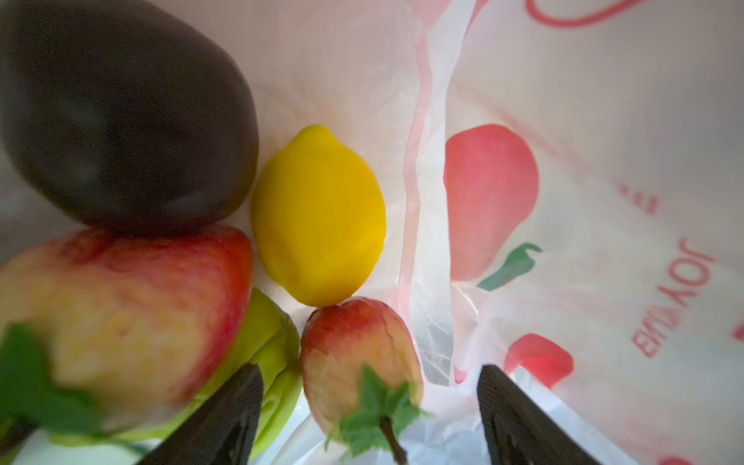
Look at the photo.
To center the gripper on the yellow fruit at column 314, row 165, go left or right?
left
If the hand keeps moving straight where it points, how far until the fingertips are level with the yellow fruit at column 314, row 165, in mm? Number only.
47
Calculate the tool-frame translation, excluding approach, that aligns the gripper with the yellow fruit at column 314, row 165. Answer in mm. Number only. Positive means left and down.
24, -62
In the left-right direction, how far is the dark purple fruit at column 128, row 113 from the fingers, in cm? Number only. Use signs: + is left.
5.5
